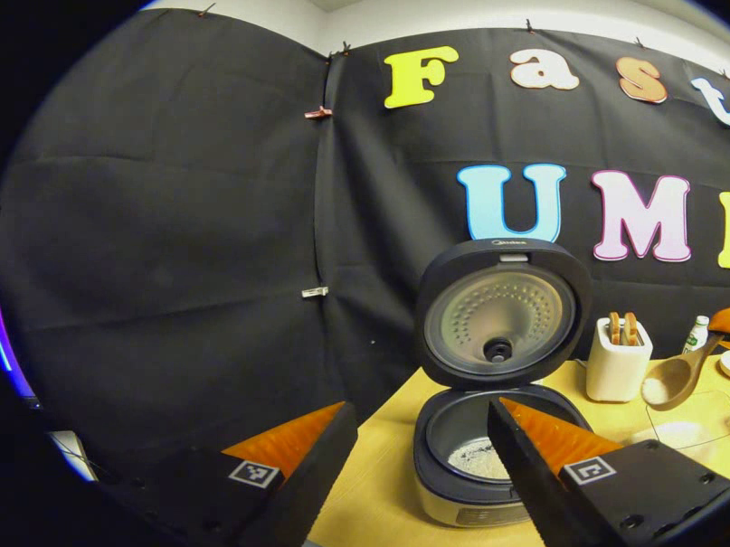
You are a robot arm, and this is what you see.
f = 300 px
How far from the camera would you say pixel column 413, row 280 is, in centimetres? I'd estimate 91.5 cm.
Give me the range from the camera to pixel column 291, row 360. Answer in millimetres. 892 mm, roughly.
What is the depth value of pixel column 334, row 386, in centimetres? About 102.9 cm from the camera.
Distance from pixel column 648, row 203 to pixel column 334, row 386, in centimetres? Just about 129.3 cm.
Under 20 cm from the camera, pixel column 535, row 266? nope
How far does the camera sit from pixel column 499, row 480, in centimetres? The depth is 19.7 cm.
